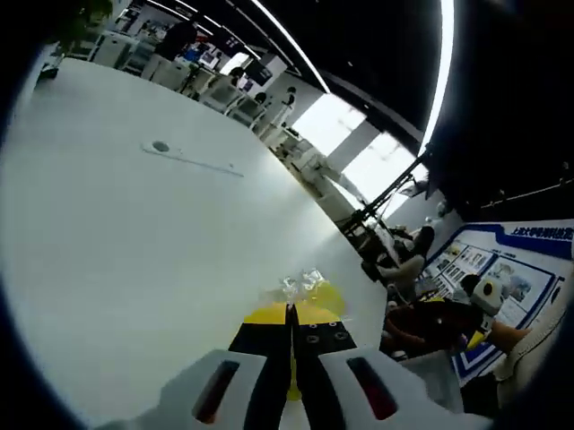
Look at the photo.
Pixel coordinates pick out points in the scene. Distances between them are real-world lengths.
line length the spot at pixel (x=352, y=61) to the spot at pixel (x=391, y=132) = 2.31 metres
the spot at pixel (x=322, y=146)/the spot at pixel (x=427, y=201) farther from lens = The spot at pixel (x=322, y=146)
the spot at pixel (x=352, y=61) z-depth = 2.81 metres
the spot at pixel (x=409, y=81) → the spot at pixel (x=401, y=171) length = 2.58 metres
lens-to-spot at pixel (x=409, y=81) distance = 2.10 metres
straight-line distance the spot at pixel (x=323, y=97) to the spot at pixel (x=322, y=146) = 1.80 metres
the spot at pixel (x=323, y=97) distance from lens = 5.18 metres
